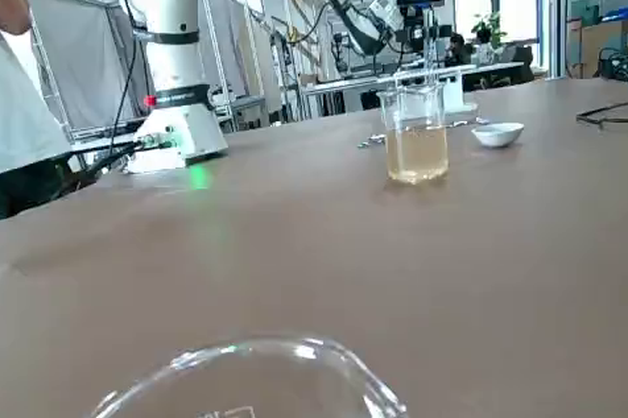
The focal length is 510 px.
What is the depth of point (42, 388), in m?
0.272
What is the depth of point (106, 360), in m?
0.290
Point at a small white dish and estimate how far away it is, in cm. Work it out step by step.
Position in the image: (495, 136)
Opposite edges: (474, 135), (519, 135)
Size in pixels = 519 − 474 = 45 px
Physical size ≈ 5.7 cm
Distance = focal length × physical size ÷ size in pixels = 510 × 5.7 ÷ 45 = 64.6 cm
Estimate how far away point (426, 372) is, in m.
0.229
